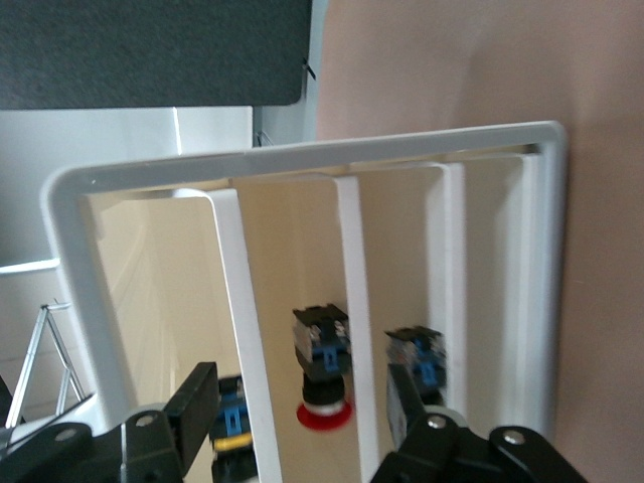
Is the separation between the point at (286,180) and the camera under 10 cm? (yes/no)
no

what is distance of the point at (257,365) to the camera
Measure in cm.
approx. 20.0 cm

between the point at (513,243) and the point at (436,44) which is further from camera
the point at (436,44)

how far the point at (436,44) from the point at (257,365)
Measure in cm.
approx. 33.1 cm

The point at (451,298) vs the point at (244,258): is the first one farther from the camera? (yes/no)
yes

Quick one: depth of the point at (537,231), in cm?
approx. 26.3 cm

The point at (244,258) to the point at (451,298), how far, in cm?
approx. 13.5 cm

